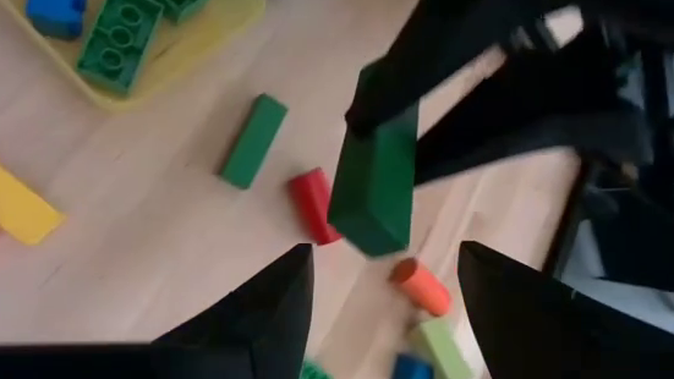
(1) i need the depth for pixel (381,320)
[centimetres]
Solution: 37.9
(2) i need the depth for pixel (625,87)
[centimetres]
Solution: 12.5
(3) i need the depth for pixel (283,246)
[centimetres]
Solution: 33.2
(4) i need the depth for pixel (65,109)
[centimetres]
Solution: 26.0
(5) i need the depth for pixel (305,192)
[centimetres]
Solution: 31.9
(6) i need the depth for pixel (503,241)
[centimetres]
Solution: 47.9
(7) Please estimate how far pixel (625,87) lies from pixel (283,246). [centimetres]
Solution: 26.2
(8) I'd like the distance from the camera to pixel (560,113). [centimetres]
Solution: 12.5
